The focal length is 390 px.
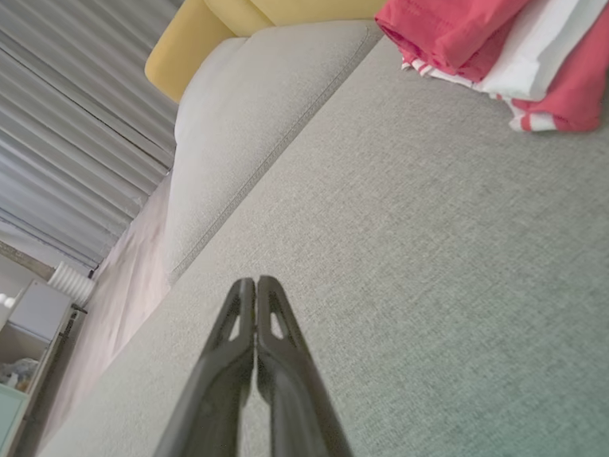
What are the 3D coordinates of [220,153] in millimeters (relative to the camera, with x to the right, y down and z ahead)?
(-150, -134, 696)

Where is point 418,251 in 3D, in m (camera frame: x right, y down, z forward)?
(0.053, 0.011, 0.194)

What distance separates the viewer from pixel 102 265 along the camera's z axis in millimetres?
3500

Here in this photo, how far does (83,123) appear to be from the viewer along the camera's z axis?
3242mm

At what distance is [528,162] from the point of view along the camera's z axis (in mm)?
183

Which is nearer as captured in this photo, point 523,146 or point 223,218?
point 523,146

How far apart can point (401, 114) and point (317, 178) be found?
7.4 centimetres

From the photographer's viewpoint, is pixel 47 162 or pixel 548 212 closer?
pixel 548 212

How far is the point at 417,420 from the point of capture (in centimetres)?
15.0

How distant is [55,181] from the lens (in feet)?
11.031

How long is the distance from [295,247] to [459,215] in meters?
0.112

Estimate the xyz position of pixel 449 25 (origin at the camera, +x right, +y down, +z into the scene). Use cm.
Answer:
(8.1, -11.4, 24.0)

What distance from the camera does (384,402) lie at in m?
0.162

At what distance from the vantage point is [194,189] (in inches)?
27.86

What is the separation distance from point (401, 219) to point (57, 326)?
2.978 meters

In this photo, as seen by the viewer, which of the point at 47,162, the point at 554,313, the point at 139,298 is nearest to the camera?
the point at 554,313

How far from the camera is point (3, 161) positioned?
10.448ft

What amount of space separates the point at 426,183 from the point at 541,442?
12.9 centimetres

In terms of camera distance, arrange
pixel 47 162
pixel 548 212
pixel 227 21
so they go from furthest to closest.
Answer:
pixel 47 162 > pixel 227 21 > pixel 548 212

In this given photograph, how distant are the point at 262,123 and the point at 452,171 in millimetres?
469

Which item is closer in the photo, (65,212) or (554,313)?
(554,313)

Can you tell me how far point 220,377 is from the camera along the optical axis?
68mm

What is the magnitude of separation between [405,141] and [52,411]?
2.580m
